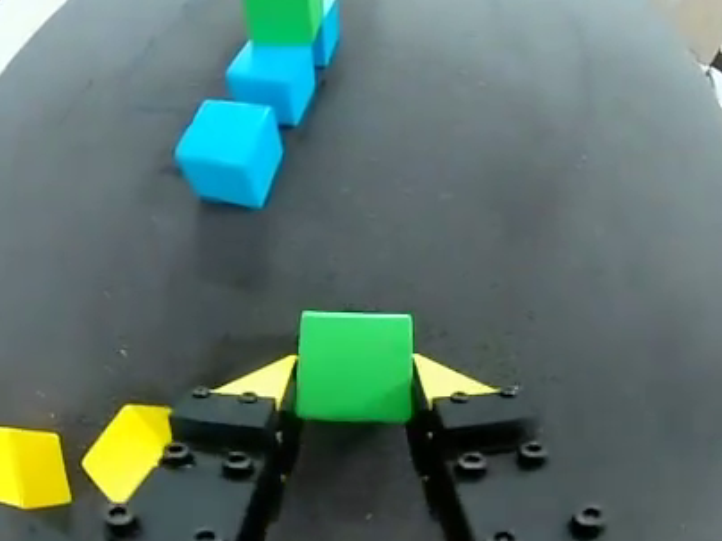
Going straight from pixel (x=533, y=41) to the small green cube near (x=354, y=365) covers 9.2 inches.
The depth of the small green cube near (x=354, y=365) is 3.9 inches.
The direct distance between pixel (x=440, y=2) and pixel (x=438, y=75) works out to 3.5 inches.
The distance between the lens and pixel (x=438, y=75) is 7.1 inches.
